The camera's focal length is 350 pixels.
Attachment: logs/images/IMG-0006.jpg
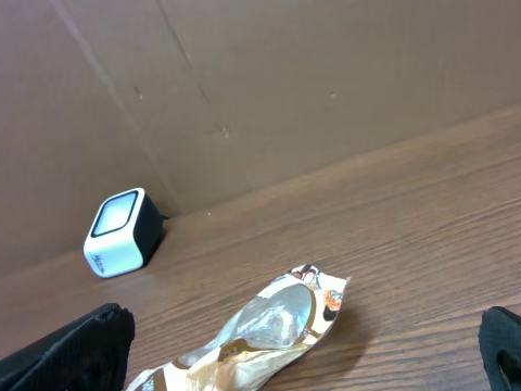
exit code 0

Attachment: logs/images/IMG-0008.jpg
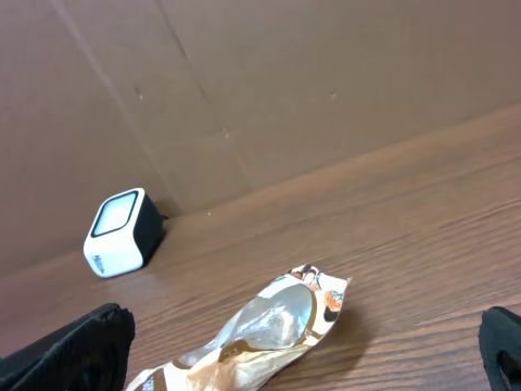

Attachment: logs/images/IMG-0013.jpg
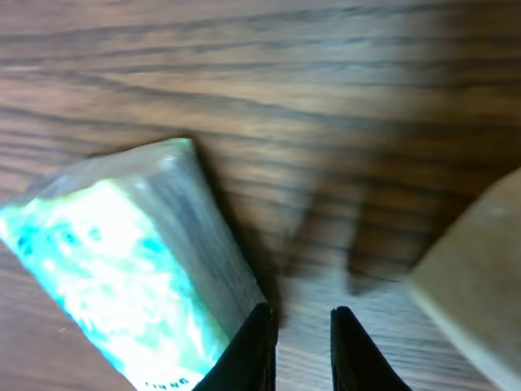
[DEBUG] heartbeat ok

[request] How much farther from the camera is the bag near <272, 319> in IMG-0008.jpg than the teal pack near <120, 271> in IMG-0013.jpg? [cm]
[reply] 18.8 centimetres.
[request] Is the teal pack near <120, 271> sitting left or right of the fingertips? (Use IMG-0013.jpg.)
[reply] Left.
